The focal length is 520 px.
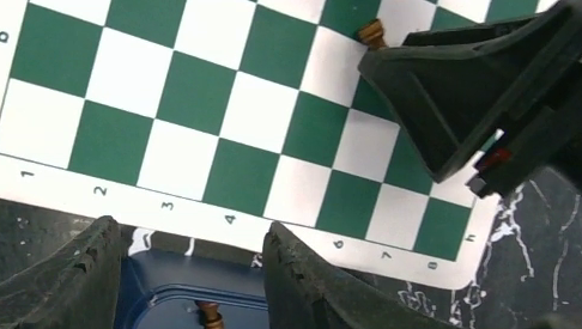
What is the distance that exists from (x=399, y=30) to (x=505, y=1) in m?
0.080

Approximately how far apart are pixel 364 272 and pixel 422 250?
1.70 inches

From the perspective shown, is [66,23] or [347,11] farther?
[347,11]

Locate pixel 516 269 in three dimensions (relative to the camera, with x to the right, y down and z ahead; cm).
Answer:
(15.6, 7.4, 39.5)

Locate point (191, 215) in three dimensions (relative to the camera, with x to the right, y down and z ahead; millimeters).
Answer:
(-55, 28, 280)

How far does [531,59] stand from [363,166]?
0.413ft

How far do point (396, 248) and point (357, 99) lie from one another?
0.100m

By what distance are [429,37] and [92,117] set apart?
184 millimetres

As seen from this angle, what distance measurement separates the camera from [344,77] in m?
0.308

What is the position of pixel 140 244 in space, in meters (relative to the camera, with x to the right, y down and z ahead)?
(-0.081, 0.044, 0.271)

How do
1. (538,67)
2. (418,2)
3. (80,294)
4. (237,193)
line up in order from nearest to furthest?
1. (80,294)
2. (538,67)
3. (237,193)
4. (418,2)

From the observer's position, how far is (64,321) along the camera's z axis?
81mm

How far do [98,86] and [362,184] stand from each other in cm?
16.6

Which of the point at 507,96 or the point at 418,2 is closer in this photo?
the point at 507,96

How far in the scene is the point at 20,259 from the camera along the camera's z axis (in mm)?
244

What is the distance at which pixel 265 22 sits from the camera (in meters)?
0.281

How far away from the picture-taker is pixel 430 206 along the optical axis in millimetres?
351

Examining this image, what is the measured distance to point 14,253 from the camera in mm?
242

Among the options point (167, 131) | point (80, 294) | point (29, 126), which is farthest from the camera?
point (167, 131)

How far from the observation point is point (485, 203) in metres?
0.370

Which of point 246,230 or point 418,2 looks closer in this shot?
point 246,230

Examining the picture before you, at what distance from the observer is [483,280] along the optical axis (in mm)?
384

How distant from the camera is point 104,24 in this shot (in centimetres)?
24.5
